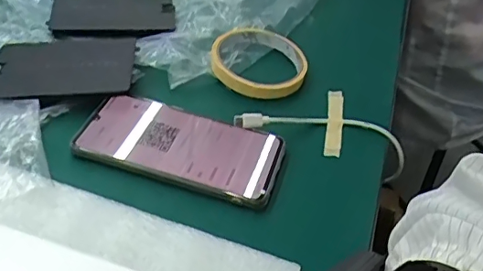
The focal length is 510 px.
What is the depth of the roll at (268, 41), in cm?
47.3
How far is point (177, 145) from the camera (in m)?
0.381
